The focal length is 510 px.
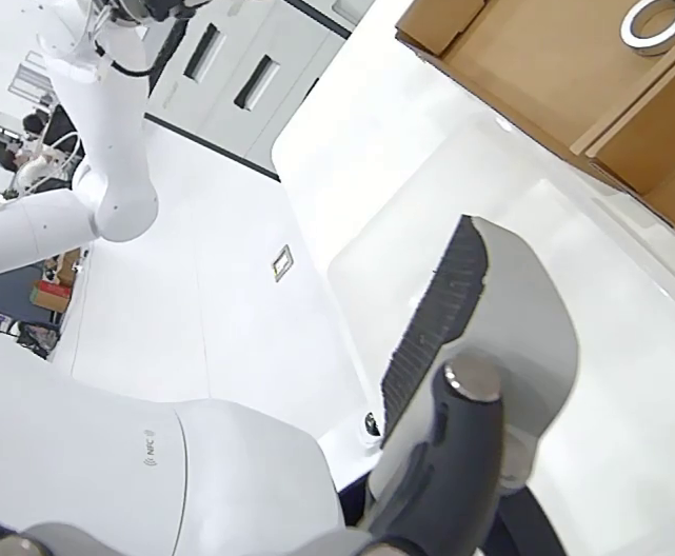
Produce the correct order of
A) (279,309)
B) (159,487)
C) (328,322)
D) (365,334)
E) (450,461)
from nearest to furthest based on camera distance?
(450,461), (159,487), (365,334), (328,322), (279,309)

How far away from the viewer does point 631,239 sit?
0.410m

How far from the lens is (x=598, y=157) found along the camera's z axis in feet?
1.226

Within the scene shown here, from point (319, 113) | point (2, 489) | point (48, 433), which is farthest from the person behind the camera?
point (319, 113)

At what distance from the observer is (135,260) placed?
4130mm

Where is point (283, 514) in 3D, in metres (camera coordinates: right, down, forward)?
(-0.058, 0.233, 0.513)

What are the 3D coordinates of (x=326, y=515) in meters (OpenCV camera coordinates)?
(-0.017, 0.249, 0.556)

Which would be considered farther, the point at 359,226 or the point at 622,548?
the point at 359,226

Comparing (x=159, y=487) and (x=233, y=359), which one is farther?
(x=233, y=359)

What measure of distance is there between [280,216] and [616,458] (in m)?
2.266

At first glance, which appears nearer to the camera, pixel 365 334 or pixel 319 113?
pixel 365 334

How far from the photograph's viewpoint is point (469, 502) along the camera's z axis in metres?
0.071

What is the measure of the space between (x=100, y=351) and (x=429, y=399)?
14.488ft

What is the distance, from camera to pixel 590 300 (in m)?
0.418

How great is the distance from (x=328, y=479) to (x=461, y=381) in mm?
564

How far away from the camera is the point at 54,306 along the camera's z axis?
5.304 metres

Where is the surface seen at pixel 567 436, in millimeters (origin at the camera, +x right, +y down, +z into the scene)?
(154, 110, 401)

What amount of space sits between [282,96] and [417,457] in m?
1.043

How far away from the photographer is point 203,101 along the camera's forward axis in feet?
3.171

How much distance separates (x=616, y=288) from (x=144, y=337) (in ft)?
11.234

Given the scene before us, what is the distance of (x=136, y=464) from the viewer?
0.455 meters

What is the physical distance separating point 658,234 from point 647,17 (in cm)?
18.8

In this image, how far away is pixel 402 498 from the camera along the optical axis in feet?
0.232
